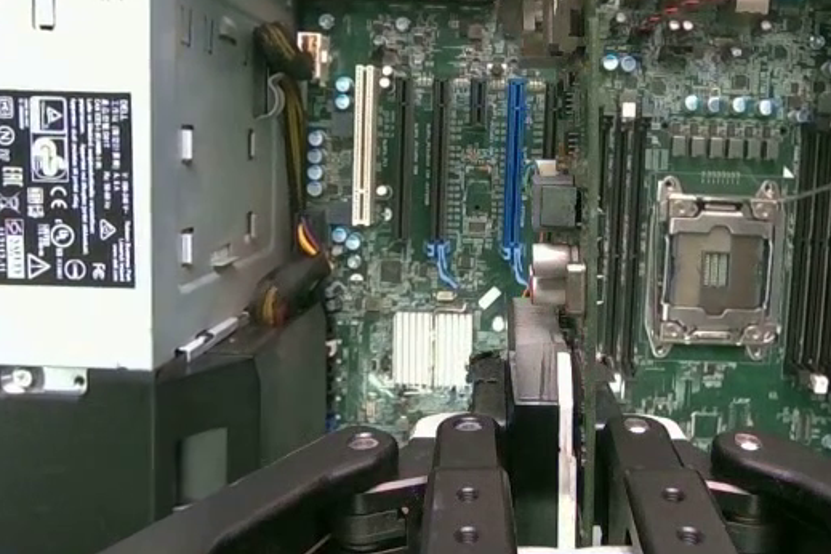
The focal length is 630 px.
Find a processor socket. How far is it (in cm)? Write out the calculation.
Location: (716, 244)
Edge pixels: (712, 345), (717, 198)
Apparent span = sqrt((717 - 712)**2 + (345 - 198)**2) = 147 px
Physical span ~ 8.3 cm
Distance = focal length * physical span / apparent span = 630 * 8.3 / 147 = 35.6 cm
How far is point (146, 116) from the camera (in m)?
0.205
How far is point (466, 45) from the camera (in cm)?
34.7
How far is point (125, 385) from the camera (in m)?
0.210
